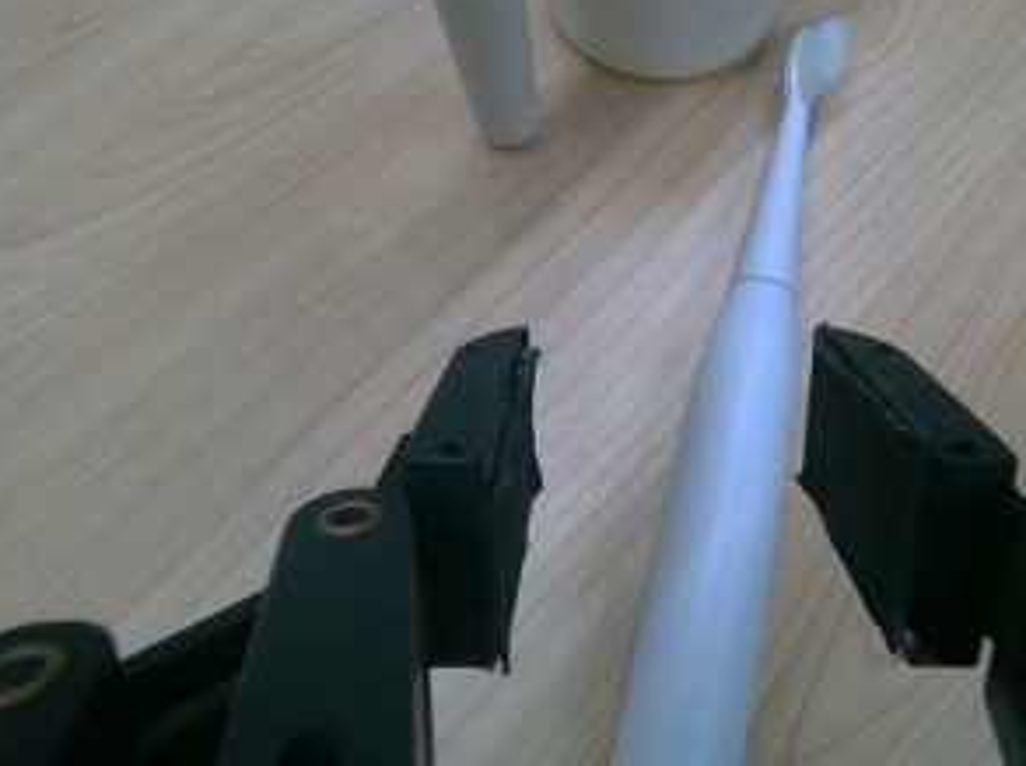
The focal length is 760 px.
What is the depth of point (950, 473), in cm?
7.0
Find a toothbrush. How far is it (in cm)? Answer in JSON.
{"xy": [691, 687], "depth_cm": 15.1}
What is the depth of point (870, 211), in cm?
20.4
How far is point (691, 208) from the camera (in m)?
0.205
